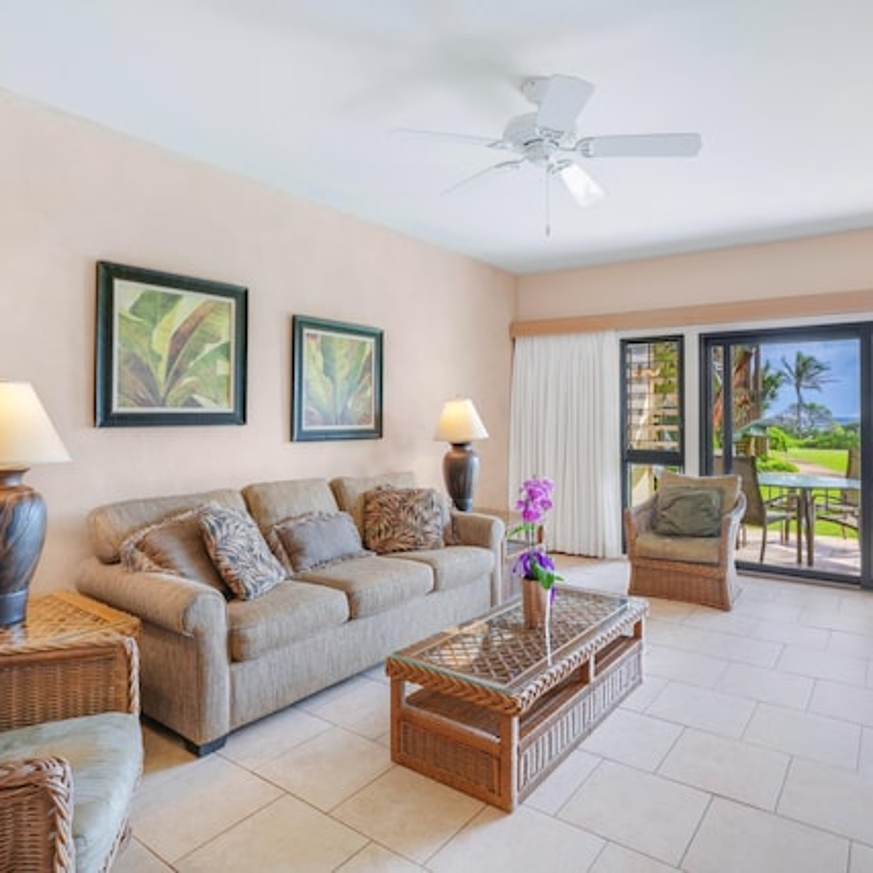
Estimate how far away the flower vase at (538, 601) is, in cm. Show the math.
Opposite edges: (535, 580), (535, 629)
Actual span ≈ 21.2 cm
Span in pixels = 629 − 580 = 49 px
Focal length ≈ 580 px
Depth = focal length × actual span ÷ span in pixels = 580 × 21.2 ÷ 49 = 250.9 cm
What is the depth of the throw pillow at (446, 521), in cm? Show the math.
Opposite edges: (441, 491), (451, 546)
Actual span ≈ 37.0 cm
Span in pixels = √((451 − 441)² + (546 − 491)²) = 56 px
Depth = focal length × actual span ÷ span in pixels = 580 × 37.0 ÷ 56 = 383.2 cm
